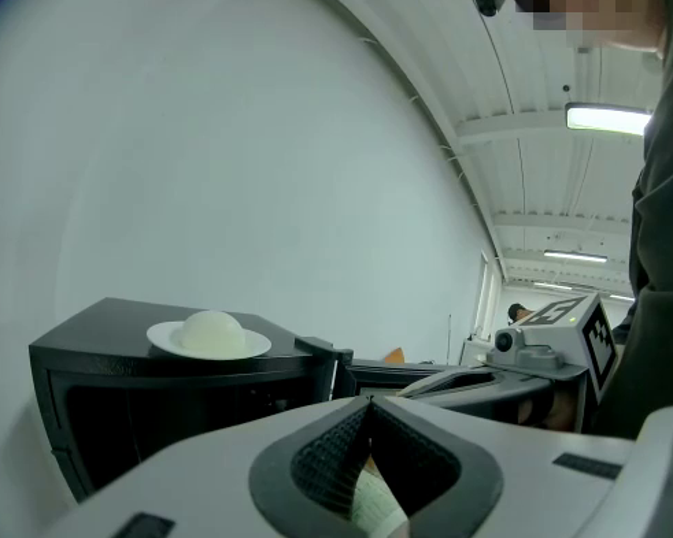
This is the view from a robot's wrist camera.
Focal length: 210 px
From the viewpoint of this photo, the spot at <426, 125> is 160.2 cm away.
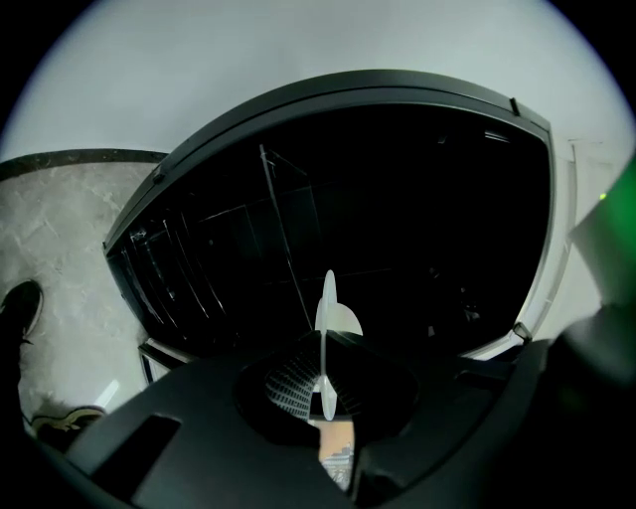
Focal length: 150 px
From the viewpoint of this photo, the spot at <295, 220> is 41.7 cm away.
